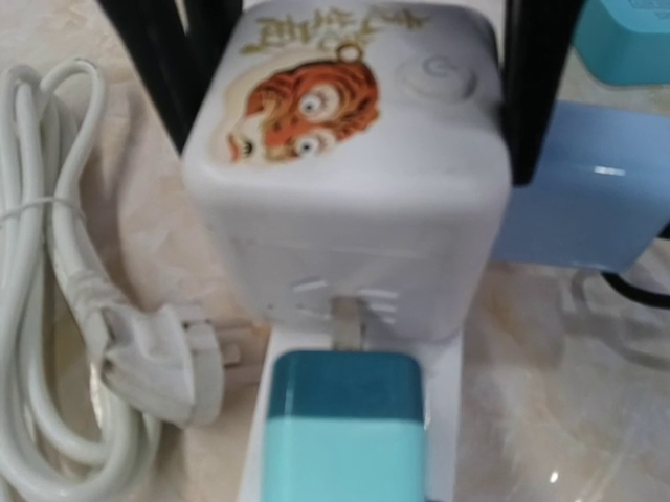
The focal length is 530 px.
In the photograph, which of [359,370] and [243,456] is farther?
[243,456]

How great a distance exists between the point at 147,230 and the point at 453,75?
0.439 ft

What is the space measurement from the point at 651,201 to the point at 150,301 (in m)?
0.150

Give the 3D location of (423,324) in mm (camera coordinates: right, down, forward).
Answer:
(21, 16, 116)

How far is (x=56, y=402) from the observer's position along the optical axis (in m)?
0.157

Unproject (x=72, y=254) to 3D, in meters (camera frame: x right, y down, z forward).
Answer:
(-0.079, 0.001, 0.156)

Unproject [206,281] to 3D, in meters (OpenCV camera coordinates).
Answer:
(-0.041, 0.010, 0.177)

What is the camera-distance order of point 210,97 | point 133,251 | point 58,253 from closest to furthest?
point 210,97, point 58,253, point 133,251

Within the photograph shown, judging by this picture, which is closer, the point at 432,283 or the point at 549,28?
the point at 549,28

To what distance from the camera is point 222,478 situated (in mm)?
144

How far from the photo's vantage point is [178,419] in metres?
0.131

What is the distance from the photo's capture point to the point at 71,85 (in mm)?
232

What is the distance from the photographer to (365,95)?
0.293 feet

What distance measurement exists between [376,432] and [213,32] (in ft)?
0.285

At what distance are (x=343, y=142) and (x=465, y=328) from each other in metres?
0.099

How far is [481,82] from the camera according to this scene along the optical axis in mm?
90

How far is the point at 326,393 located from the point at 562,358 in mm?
106

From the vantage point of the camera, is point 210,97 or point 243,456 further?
point 243,456

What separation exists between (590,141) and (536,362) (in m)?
0.078

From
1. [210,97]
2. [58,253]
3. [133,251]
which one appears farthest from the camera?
[133,251]

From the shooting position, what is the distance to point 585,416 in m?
0.149

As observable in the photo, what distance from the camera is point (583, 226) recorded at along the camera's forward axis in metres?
0.115

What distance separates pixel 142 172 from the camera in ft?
0.664
